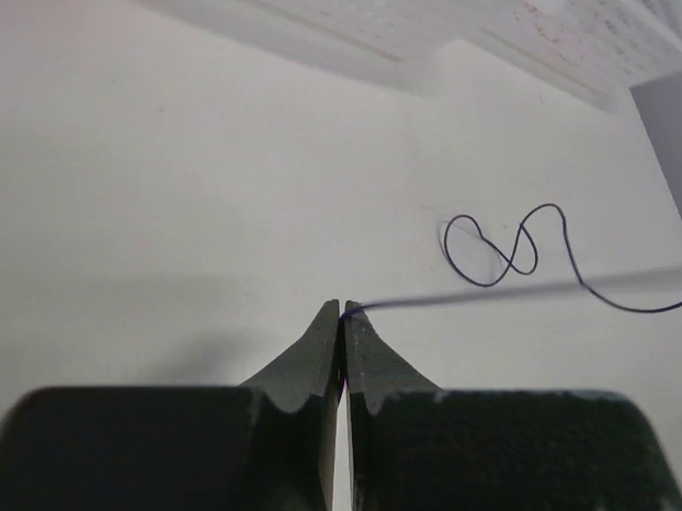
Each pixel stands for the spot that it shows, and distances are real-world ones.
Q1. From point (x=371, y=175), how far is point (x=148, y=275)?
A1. 15.1 centimeters

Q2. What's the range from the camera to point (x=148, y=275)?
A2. 17.9 centimeters

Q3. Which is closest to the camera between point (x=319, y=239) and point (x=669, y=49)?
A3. point (x=319, y=239)

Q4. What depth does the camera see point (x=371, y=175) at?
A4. 27.5 centimeters

